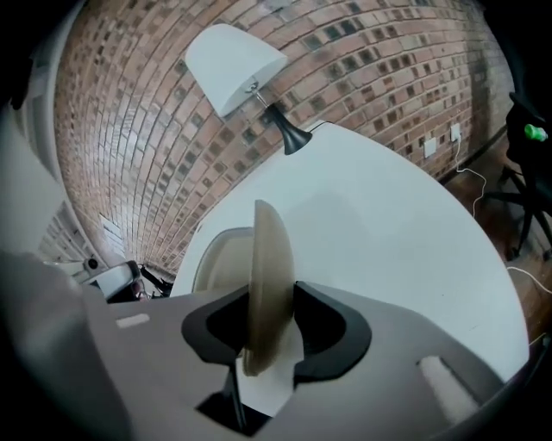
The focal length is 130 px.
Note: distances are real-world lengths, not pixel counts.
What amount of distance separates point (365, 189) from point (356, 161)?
0.195ft

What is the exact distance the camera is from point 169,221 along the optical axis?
735 mm

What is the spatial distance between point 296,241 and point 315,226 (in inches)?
1.26

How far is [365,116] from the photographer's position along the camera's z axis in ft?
1.137

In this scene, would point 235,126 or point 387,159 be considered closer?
point 387,159

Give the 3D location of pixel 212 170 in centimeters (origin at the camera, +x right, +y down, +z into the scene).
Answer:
(-27.8, -20.9, 50.5)

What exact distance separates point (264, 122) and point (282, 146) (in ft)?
0.349

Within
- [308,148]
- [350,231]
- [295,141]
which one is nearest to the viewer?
[350,231]

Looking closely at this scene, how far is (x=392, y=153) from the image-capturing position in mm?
130

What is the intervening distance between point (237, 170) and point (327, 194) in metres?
0.445

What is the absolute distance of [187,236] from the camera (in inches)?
33.40

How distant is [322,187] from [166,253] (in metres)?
1.547

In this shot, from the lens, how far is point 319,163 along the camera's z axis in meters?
0.230

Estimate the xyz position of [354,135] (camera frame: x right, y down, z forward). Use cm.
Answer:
(14.5, -15.9, 20.2)

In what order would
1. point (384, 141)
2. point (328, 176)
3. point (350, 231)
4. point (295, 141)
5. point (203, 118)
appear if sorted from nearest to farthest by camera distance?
point (350, 231), point (328, 176), point (295, 141), point (203, 118), point (384, 141)

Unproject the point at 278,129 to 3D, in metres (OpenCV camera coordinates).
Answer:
(0.002, -0.312, 0.404)

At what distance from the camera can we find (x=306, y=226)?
0.172m

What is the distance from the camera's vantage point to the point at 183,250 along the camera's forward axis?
99.4 cm

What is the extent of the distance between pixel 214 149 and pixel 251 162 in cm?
15.6

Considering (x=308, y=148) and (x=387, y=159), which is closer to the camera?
(x=387, y=159)

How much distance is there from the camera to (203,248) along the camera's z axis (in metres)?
0.407

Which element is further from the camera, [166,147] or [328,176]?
[166,147]

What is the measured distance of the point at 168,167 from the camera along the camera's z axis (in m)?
0.475
